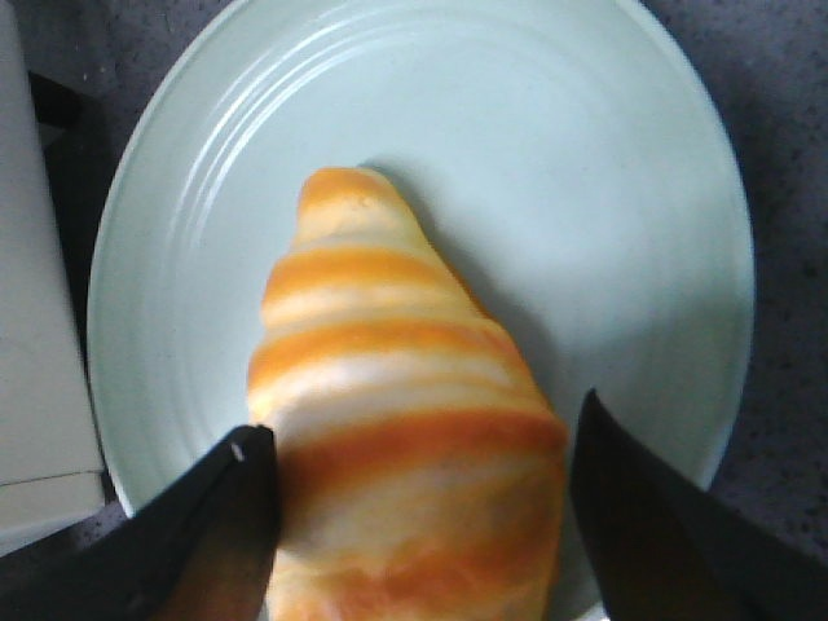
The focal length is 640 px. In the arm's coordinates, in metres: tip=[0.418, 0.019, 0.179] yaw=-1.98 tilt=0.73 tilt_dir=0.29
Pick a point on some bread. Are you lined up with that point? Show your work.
Bread: pixel (421, 440)
Going straight down, the gripper lands at: (426, 470)
Gap right in the image ≈ 0.001 m
Gap up in the image ≈ 0.006 m
Image right, in the arm's axes = (cos(yaw), sin(yaw)) = (cos(-1.98), sin(-1.98)) = (-0.398, -0.917)
Image up, in the arm's axes = (-sin(yaw), cos(yaw)) = (0.917, -0.398)
Move = gap right × image right + gap up × image up = 0.001 × (-0.398, -0.917) + 0.006 × (0.917, -0.398) = (0.005, -0.003) m
Goal = tip + move = (0.418, 0.019) + (0.005, -0.003) = (0.423, 0.016) m
Length of the move = √(0.005² + (-0.003)²) = 0.006 m
Lined up (within 0.02 m)? 0.006 < 0.02, so yes
